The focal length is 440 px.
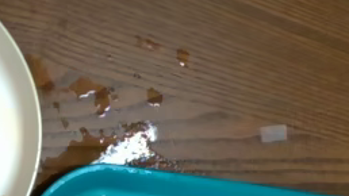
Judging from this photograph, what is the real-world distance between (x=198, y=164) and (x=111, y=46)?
102 mm

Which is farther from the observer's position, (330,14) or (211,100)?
(330,14)

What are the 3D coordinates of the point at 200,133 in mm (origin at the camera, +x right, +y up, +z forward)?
(20, -26, 319)

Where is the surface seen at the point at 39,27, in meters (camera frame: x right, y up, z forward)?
(-0.084, 0.044, 0.287)

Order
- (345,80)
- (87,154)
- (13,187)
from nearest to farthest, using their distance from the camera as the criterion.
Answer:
(13,187)
(87,154)
(345,80)

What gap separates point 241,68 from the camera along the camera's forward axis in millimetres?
343

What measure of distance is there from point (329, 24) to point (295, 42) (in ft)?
0.146

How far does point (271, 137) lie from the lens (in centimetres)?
34.3

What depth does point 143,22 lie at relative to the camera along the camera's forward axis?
0.317 m

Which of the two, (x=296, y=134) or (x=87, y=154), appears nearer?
(x=87, y=154)

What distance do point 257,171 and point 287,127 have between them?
46 mm

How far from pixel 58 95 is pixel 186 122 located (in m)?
0.089

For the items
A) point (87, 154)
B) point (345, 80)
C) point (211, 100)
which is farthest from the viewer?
point (345, 80)

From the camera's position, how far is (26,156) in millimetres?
248

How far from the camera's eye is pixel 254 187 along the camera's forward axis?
1.026 feet

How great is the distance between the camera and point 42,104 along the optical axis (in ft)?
0.915

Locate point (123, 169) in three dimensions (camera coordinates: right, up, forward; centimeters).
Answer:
(-3.1, -4.5, 27.5)

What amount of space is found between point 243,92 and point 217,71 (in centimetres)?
2.7

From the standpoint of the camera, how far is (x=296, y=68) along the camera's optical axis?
1.197 feet

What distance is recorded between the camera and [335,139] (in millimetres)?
369

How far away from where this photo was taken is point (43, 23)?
0.289m

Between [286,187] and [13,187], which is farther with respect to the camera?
[286,187]

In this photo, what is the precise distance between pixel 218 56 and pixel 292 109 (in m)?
0.078
